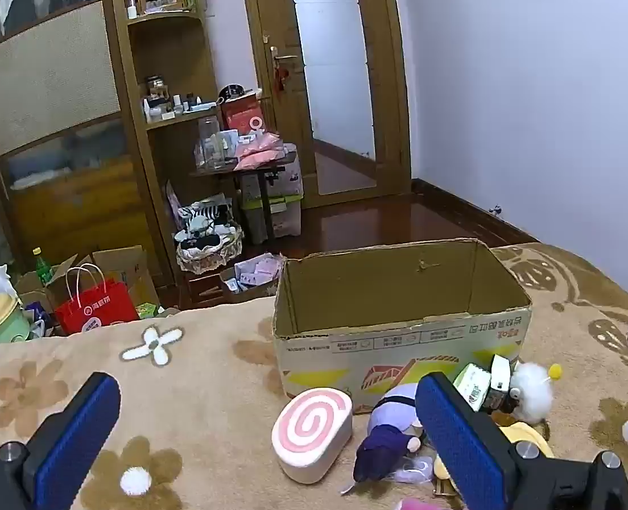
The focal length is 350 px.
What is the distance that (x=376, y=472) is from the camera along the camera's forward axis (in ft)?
0.728

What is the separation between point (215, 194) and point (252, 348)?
1.274 m

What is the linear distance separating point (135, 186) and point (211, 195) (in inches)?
15.25

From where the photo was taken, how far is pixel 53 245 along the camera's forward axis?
4.062 ft

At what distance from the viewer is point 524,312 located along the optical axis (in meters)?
0.273

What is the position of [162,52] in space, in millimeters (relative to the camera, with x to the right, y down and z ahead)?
(-618, -896, 1232)

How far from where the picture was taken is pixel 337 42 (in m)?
1.812

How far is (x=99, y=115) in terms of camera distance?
105.4cm

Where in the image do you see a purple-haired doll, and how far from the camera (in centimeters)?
[387, 434], 24.7 centimeters

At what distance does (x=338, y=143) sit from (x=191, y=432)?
2.009 m

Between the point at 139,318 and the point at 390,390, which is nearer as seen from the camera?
the point at 390,390

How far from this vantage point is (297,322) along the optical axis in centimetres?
43.7

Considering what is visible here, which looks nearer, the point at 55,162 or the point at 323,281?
the point at 323,281

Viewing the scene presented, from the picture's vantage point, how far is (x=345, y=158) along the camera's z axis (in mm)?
2151

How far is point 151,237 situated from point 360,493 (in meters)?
1.350

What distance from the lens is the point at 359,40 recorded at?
1828 mm

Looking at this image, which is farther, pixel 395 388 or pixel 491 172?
pixel 491 172

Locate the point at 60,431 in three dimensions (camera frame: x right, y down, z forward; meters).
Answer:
(-0.060, 0.043, 0.060)
